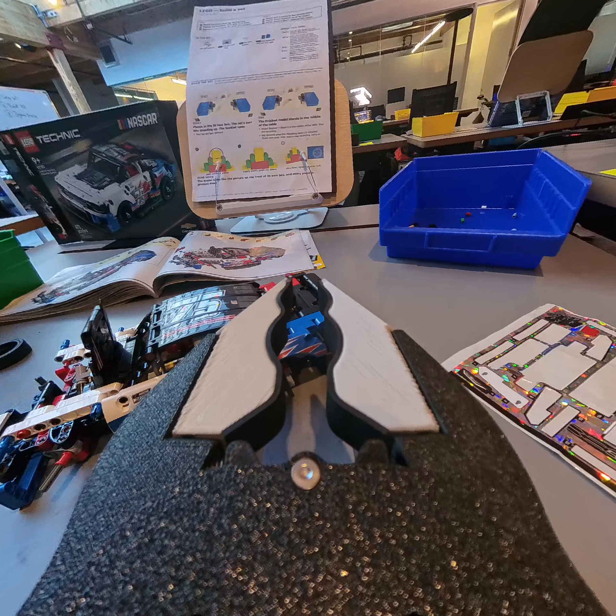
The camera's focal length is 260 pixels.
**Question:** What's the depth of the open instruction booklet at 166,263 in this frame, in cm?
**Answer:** The open instruction booklet at 166,263 is at a depth of 41.0 centimetres.

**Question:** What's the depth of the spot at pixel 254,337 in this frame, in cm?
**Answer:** The spot at pixel 254,337 is at a depth of 9.3 centimetres.

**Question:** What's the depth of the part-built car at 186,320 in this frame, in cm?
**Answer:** The part-built car at 186,320 is at a depth of 20.6 centimetres.

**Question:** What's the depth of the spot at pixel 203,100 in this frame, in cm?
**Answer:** The spot at pixel 203,100 is at a depth of 50.9 centimetres.

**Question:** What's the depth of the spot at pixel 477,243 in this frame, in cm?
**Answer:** The spot at pixel 477,243 is at a depth of 32.6 centimetres.

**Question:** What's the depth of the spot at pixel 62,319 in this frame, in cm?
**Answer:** The spot at pixel 62,319 is at a depth of 37.5 centimetres.

